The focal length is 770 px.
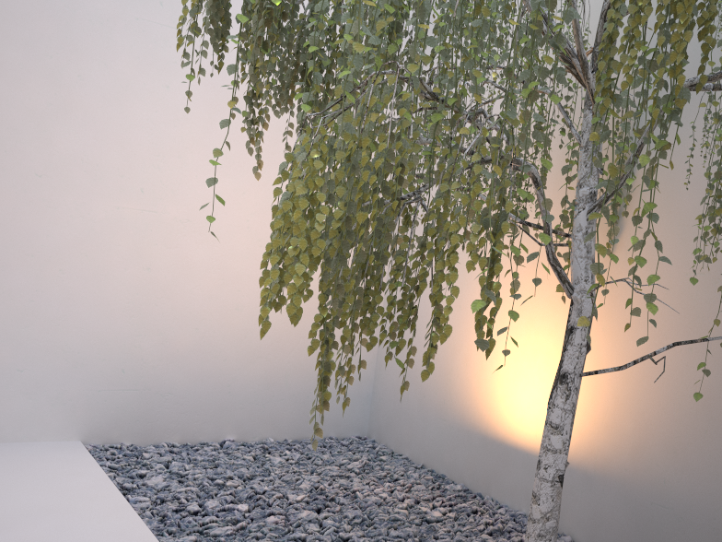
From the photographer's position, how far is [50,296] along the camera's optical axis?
4.09 metres

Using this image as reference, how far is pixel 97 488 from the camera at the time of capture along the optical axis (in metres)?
3.40

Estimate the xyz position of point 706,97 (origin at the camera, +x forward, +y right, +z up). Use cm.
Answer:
(271, 122, 66)

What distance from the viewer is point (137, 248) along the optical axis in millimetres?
4232

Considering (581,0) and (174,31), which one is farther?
(174,31)

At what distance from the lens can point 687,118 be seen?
2.78m

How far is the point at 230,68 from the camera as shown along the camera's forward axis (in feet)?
7.20

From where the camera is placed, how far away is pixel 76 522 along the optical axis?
2.99 metres

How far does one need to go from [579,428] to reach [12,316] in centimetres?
259

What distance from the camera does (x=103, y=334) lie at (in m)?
4.19

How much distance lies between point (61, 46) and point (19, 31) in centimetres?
15

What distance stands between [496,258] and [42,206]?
9.92 feet

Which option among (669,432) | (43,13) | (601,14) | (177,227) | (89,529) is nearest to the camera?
(601,14)

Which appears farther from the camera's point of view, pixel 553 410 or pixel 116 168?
pixel 116 168

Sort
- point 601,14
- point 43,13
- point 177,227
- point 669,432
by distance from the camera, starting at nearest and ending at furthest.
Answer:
point 601,14, point 669,432, point 43,13, point 177,227

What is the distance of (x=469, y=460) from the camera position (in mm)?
3805

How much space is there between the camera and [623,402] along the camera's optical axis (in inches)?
114

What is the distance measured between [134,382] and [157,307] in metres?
0.39

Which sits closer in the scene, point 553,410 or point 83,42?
point 553,410

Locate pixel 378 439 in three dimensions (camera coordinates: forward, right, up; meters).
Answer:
(4.68, 0.10, -0.99)

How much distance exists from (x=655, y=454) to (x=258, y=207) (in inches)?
102

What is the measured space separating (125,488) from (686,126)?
267cm

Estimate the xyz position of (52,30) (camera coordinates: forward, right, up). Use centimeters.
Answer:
(405, -131, 103)
